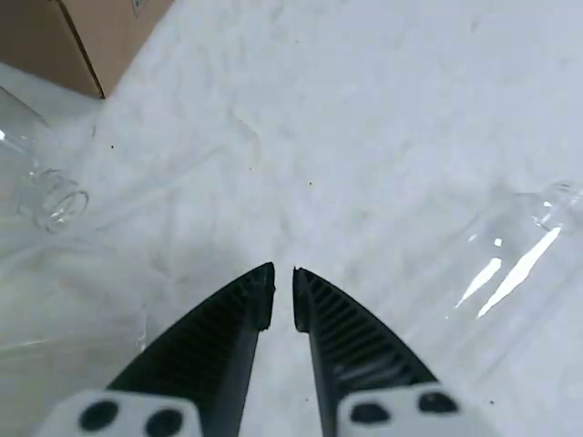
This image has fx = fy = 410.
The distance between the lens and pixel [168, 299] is 0.150m.
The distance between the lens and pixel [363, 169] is 0.181m.
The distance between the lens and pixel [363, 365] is 0.088m.
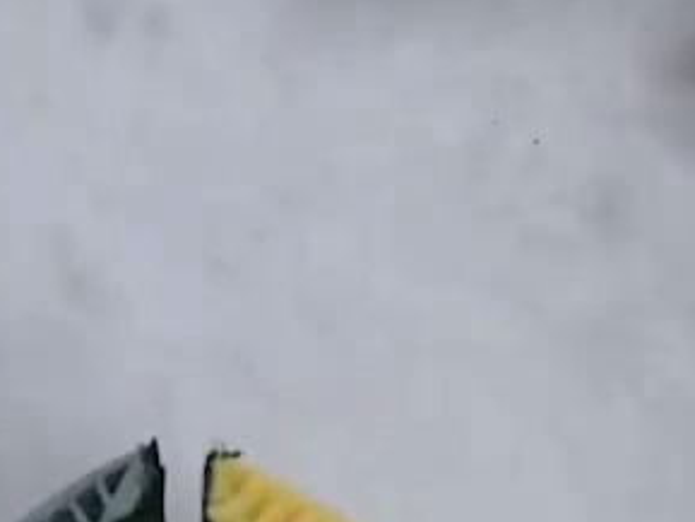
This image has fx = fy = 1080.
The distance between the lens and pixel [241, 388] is 0.184m.
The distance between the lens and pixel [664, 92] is 0.184m.
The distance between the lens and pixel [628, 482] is 0.162m.
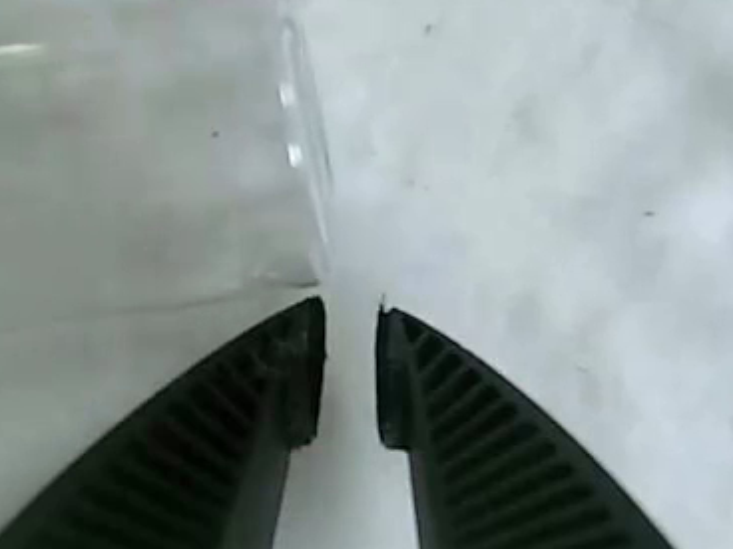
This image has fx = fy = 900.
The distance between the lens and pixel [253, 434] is 0.108m.
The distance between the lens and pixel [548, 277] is 0.132m.
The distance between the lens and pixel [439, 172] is 0.135m.
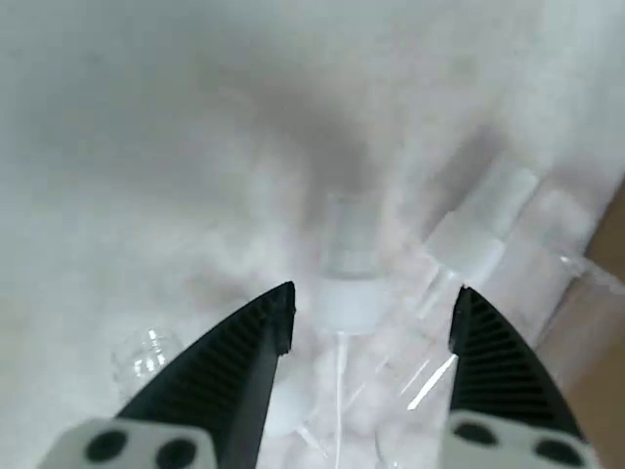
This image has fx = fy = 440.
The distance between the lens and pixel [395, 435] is 0.173m.
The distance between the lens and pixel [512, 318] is 0.169m.
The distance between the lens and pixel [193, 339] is 0.147m.
